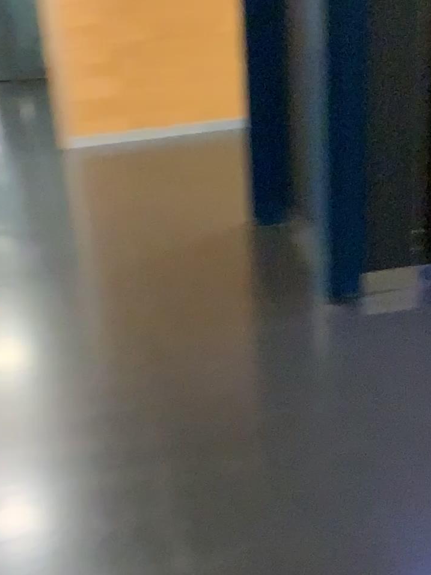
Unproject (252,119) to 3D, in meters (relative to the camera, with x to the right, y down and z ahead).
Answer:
(0.17, -0.79, 4.56)

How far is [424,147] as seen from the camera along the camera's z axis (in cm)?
399

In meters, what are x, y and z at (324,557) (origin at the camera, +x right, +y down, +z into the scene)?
(0.27, 0.66, 2.30)

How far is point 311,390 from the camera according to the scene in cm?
311

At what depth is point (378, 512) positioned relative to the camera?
8.07 ft

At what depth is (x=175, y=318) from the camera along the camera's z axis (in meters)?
3.75

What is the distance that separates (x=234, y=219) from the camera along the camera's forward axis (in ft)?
16.0

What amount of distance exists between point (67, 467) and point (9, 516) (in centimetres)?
27

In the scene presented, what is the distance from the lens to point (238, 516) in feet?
8.13

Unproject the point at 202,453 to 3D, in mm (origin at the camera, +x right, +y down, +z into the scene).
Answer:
(-37, 491, 2787)

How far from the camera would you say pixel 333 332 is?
139 inches

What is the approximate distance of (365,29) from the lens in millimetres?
3633

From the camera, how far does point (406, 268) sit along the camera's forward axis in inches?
157
